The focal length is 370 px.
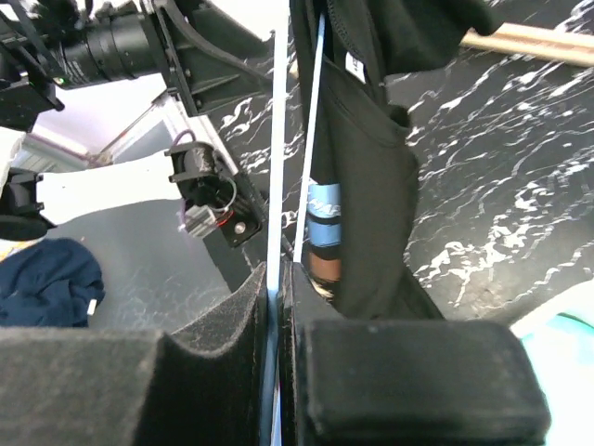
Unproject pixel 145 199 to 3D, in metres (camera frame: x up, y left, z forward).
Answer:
(0.041, 0.231, 0.551)

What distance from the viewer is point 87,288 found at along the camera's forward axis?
0.70 m

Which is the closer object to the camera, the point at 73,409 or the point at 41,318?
the point at 73,409

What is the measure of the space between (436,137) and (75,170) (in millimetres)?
745

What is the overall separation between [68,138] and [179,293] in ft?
1.40

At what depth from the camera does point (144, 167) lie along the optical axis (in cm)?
53.8

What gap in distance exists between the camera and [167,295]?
0.67 meters

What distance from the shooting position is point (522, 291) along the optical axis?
0.47m

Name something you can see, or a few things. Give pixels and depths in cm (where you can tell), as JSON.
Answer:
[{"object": "wire", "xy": [276, 280]}, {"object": "shirt", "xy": [371, 177], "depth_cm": 30.6}]

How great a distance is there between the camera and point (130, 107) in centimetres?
79.1

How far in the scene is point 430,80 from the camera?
0.59m

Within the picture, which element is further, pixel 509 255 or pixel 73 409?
pixel 509 255

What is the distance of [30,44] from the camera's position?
0.30m

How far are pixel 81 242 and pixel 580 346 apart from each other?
88.0 cm

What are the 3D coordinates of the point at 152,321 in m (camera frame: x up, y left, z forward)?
(-0.176, 0.267, 0.669)

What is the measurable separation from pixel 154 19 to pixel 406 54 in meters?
0.21

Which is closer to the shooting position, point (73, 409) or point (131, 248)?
point (73, 409)

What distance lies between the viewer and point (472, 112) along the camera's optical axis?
555mm
